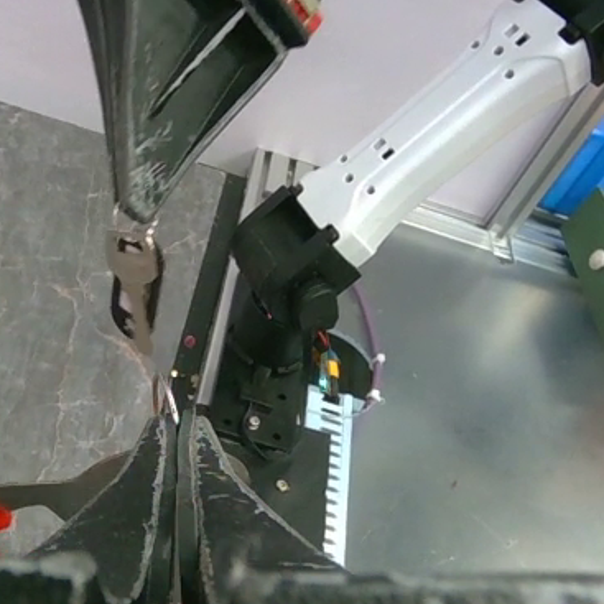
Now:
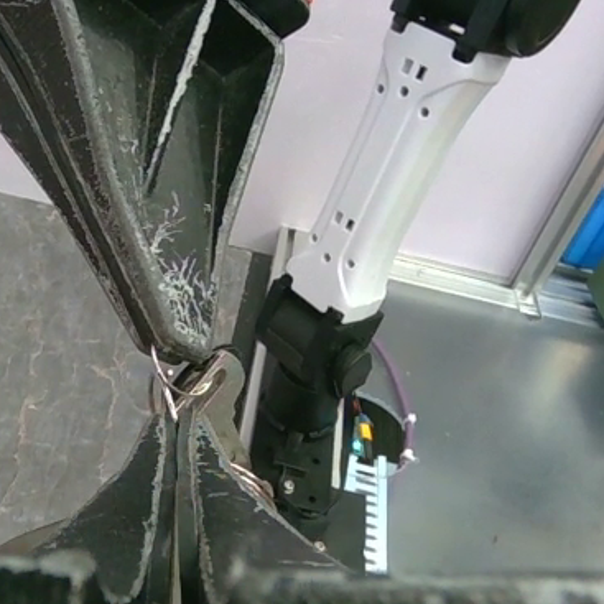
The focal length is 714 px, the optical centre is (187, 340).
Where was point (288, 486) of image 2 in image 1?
[253, 422]
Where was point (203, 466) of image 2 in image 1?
on the gripper
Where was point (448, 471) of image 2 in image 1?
[412, 412]
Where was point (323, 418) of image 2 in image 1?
[293, 354]
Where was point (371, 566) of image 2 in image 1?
[332, 507]
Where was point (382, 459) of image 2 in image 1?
[348, 398]
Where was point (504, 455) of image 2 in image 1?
[468, 399]
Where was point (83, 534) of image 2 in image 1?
on the gripper
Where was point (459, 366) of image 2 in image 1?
[430, 306]
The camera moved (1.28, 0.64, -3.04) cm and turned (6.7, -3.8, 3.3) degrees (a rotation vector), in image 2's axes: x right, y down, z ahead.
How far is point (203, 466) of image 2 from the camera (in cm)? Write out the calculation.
Match in image 1: it moves with the camera, so can't triangulate
Depth ≈ 11.0 cm
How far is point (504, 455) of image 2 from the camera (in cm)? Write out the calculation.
Match in image 1: (468, 399)
Lens distortion: small
Corrected for the turn = (468, 399) rotated by (-6.7, 3.8, -3.3) degrees = (535, 469)
Parallax in x = 535 − 504 = 31 px
Pixels from centre = 535 − 187 = 348 px
Depth = (focal length × move right − pixels from centre × move ahead) ÷ parallax = (714 × 1.28 − 348 × (-3.04)) ÷ 31 = (913.92 − (-1057.92)) ÷ 31 = 1971.84 ÷ 31 = 63.6 cm
